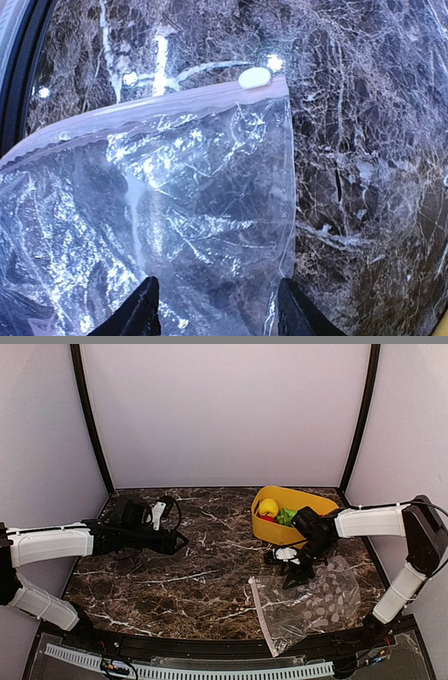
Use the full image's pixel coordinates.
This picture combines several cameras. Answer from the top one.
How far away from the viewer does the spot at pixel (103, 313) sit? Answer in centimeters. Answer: 13.0 centimeters or so.
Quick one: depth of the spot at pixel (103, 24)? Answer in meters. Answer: Roughly 0.147 meters.
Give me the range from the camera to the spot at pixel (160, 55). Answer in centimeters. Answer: It's about 13.8 centimeters away.
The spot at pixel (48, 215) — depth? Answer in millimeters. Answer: Around 134 millimeters.
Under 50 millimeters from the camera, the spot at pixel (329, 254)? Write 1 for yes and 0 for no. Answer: 0
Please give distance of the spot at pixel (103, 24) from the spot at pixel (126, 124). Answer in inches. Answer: My estimate is 3.6 inches.
